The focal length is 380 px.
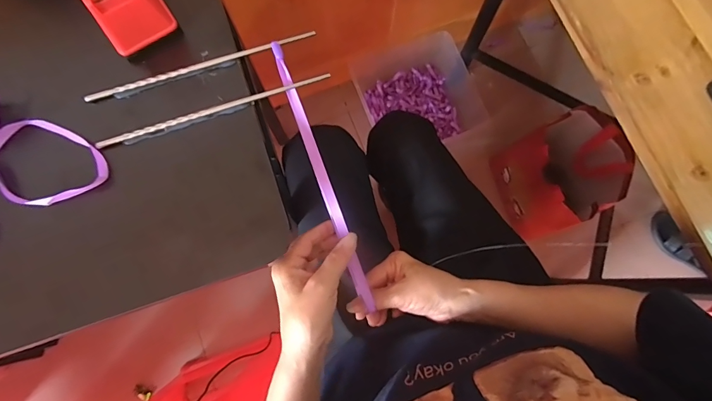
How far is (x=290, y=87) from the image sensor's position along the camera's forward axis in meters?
0.375

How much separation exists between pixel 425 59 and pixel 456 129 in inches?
9.38

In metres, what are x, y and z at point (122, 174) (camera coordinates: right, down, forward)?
(-0.216, -0.024, 0.356)

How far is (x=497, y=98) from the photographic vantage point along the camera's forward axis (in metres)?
1.155

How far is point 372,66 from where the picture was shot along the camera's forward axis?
1.131 metres

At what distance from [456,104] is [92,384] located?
1.335m

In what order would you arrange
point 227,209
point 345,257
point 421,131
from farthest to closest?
point 421,131 → point 345,257 → point 227,209

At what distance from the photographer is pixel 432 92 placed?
1155mm

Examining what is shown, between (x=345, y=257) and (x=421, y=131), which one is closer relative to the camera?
(x=345, y=257)

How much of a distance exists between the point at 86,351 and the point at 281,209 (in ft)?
3.697

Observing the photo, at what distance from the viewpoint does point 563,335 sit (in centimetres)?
37.9

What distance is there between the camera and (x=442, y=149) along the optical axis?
2.080ft

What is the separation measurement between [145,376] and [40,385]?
0.912ft

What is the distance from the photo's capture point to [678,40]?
39.5cm

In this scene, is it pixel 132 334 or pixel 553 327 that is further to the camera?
pixel 132 334

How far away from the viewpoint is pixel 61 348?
108.6 centimetres

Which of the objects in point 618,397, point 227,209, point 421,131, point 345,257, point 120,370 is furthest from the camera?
point 120,370

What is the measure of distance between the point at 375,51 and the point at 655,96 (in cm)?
81.9

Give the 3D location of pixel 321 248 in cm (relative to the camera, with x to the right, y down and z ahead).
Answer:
(-3.8, 5.3, 42.4)

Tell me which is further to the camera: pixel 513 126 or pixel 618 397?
pixel 513 126

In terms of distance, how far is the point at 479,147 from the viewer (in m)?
1.106

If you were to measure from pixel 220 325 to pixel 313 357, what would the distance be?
0.855 m

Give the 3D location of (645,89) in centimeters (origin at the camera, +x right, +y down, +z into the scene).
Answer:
(29.3, -11.2, 38.7)
